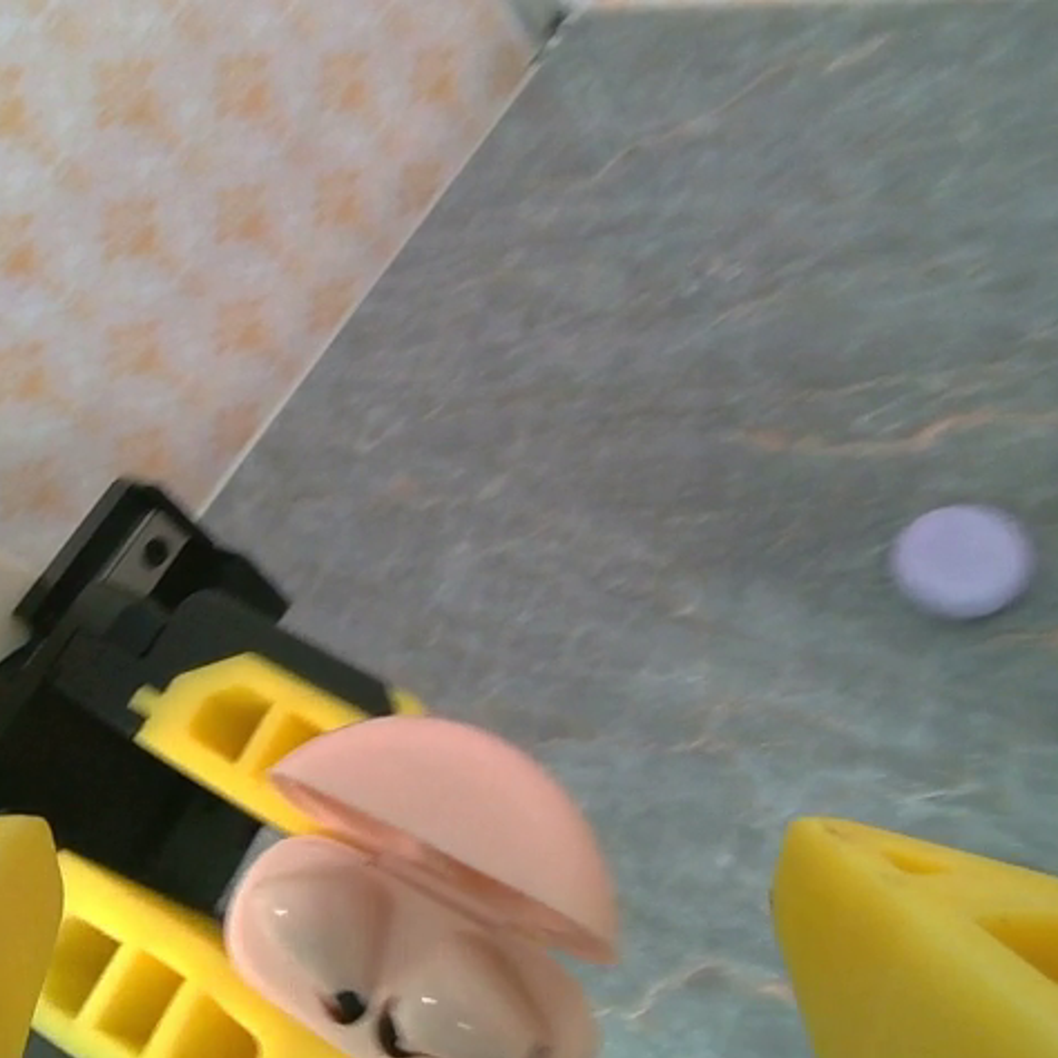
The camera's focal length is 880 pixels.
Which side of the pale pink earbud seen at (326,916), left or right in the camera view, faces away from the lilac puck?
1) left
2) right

1) left

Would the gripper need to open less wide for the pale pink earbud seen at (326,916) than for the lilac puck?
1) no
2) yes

2) yes

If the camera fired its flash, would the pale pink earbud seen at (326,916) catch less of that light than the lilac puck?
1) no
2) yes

1) no

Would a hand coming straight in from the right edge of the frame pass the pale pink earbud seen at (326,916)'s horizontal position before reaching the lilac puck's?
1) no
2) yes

1) no

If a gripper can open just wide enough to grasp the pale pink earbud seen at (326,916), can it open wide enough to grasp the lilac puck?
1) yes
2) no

2) no

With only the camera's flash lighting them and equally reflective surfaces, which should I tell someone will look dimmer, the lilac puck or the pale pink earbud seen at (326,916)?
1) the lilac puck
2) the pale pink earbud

1) the lilac puck

